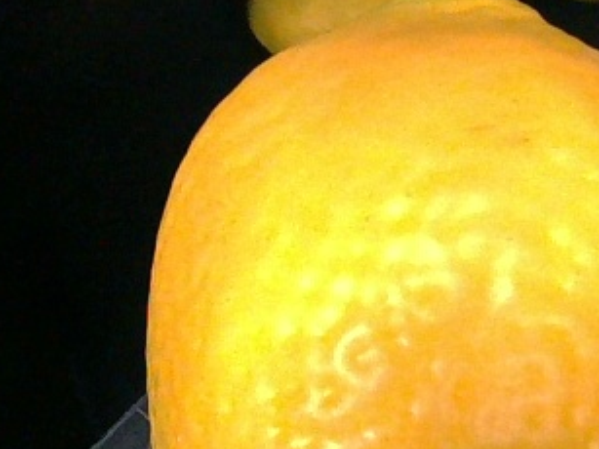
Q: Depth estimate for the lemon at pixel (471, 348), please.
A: The lemon at pixel (471, 348) sits about 5.8 centimetres away.
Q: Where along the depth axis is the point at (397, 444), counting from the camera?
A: Depth: 6.0 centimetres.
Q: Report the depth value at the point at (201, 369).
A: 6.6 centimetres from the camera.
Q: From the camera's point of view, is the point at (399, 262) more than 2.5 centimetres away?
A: yes
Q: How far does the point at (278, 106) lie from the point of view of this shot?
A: Roughly 6.9 centimetres from the viewpoint.
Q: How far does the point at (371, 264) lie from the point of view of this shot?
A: I'd say 6.1 centimetres.
